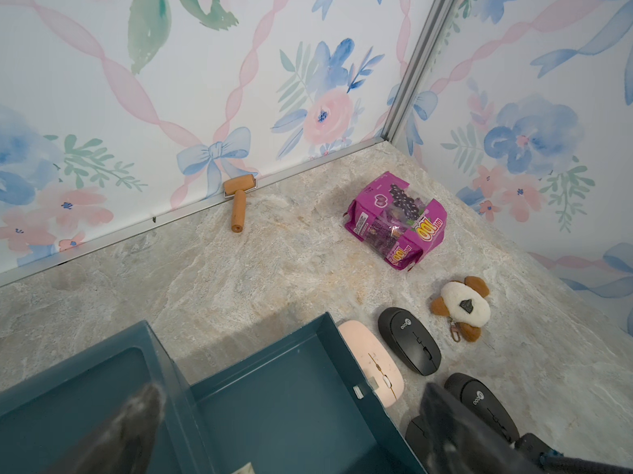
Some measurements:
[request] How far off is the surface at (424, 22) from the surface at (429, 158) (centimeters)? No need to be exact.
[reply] That's roughly 28 centimeters.
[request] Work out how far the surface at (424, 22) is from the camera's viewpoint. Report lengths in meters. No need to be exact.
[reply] Its depth is about 0.62 meters.
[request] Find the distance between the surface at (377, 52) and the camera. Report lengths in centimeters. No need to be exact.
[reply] About 58 centimeters.
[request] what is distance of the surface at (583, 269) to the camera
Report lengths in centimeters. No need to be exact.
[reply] Depth: 58 centimeters.
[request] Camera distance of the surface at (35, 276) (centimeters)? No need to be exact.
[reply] The depth is 35 centimeters.
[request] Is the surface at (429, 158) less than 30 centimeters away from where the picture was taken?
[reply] no
